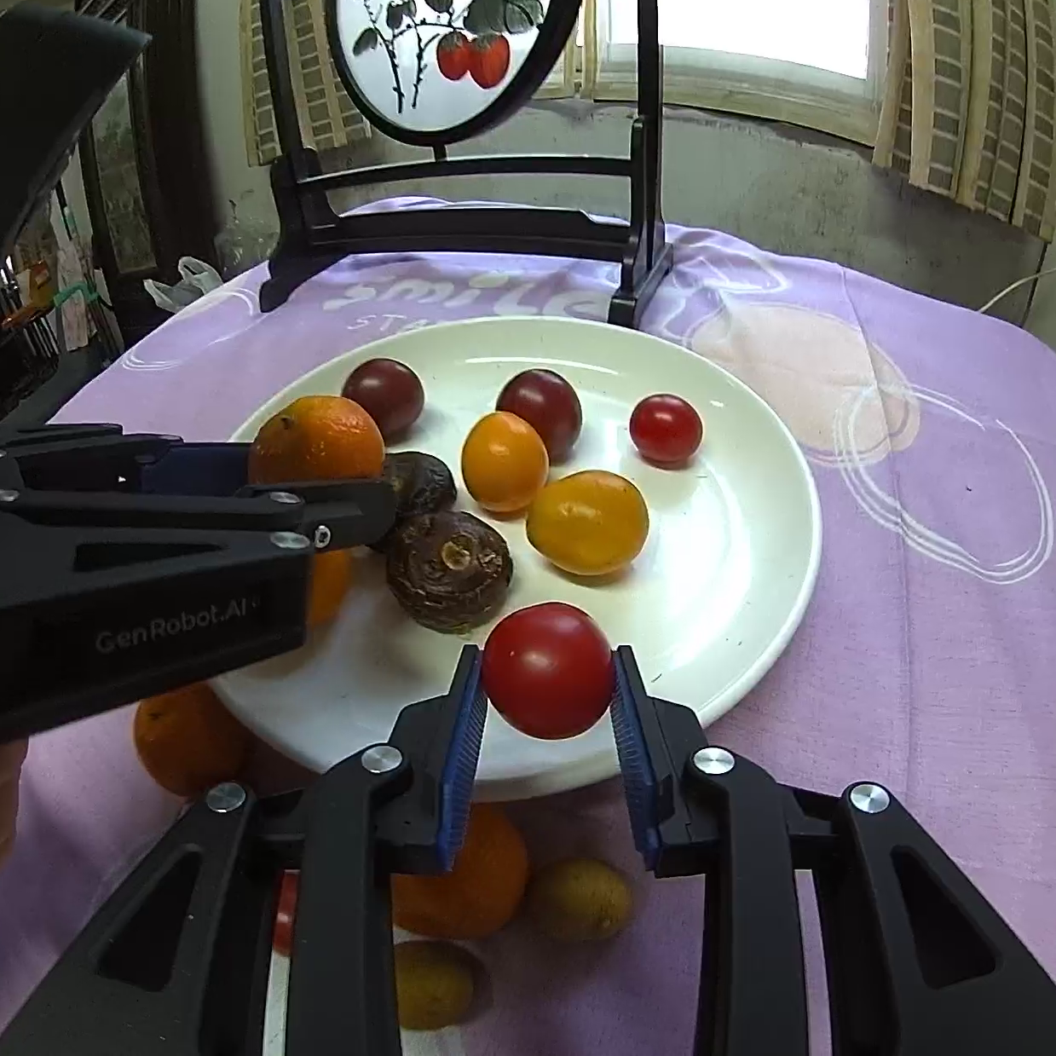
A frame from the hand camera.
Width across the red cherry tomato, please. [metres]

approximately 0.027 m

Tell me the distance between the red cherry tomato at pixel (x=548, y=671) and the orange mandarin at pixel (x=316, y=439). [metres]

approximately 0.091 m

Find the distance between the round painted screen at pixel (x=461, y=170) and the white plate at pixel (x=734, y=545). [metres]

approximately 0.353 m

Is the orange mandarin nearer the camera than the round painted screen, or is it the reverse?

the orange mandarin

